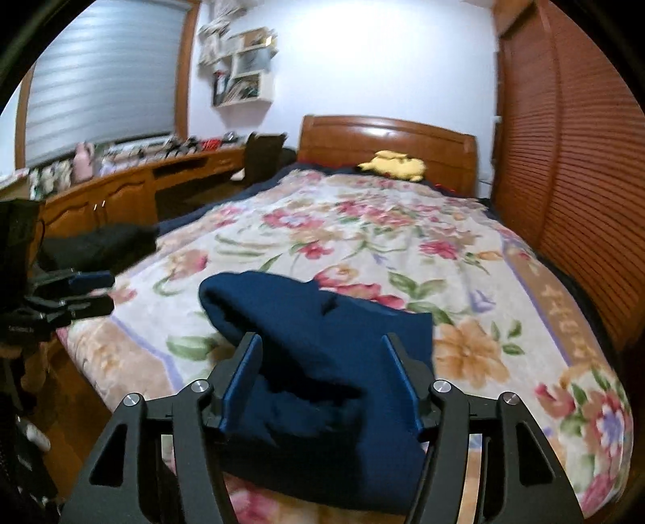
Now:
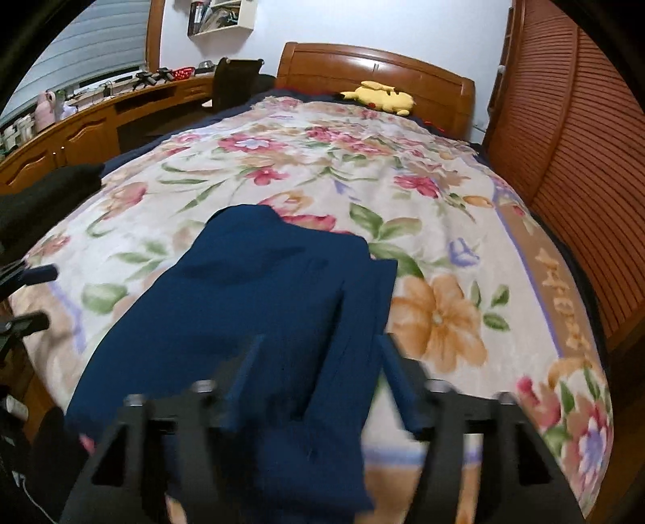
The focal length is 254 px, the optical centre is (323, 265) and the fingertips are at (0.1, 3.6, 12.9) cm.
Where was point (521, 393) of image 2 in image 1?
[539, 395]
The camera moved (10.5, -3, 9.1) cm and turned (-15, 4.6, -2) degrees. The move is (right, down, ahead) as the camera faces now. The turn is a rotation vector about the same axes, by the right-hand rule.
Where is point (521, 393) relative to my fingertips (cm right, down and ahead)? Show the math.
In image 1: (539, 395)
Lens distortion: too large to triangulate
Depth by eye ≈ 18.5 cm
Right of the camera ≈ 21.6 cm
Down from the camera ≈ 13.9 cm
From the fingertips = (right, down, depth) - fingertips = (21.6, 13.9, 18.5) - (0.1, 3.6, 12.9) = (21.5, 10.3, 5.6) cm
Would closing now pinch that exact spot? no
